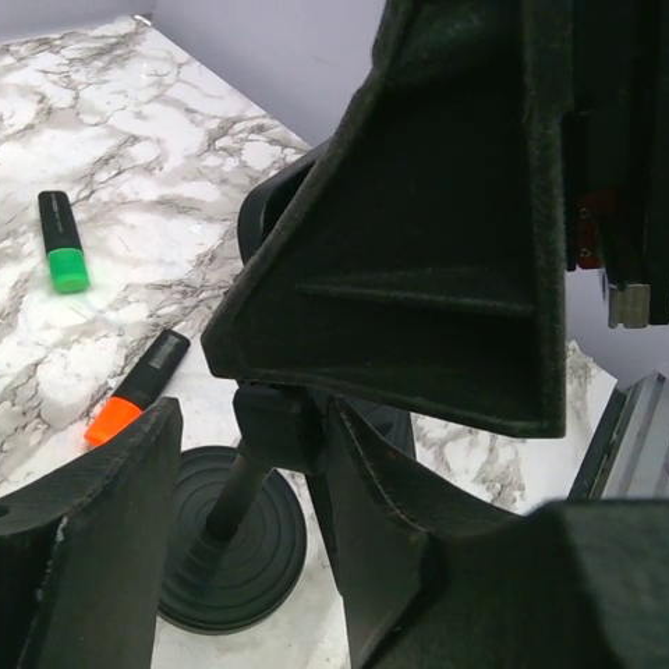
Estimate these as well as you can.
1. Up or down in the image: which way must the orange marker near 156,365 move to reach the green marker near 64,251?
Up
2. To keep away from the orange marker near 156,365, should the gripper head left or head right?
Right
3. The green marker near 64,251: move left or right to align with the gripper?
Right
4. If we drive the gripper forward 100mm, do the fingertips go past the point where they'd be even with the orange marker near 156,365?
No
